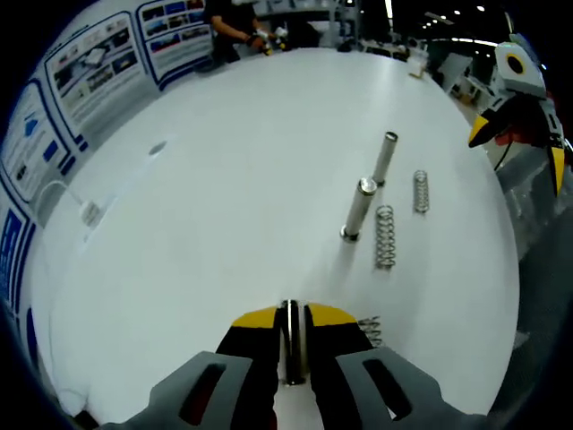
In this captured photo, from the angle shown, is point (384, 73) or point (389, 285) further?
point (384, 73)

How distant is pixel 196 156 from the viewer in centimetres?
23.2

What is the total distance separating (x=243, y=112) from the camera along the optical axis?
0.297 meters

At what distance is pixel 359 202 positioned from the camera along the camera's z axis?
10.9cm

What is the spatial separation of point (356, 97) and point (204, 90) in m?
0.465

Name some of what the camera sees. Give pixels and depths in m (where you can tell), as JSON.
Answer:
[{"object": "standing pins", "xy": [358, 209], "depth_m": 0.113}, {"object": "thin metal pin", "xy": [291, 344]}]

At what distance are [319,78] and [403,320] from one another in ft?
1.782

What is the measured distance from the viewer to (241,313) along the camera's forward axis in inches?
4.74

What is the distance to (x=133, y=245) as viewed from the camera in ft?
0.520

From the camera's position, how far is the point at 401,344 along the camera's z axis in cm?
9.5

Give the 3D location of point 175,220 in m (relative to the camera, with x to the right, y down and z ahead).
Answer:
(-0.119, 0.001, 0.172)

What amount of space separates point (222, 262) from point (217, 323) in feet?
0.164

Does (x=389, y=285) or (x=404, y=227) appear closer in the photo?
(x=389, y=285)

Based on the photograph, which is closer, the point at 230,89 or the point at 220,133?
the point at 220,133

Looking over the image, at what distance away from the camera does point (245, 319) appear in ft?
0.283

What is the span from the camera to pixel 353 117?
25.7cm

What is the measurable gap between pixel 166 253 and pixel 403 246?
21.1 centimetres

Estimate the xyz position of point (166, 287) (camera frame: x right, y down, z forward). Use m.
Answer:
(-0.106, 0.059, 0.133)
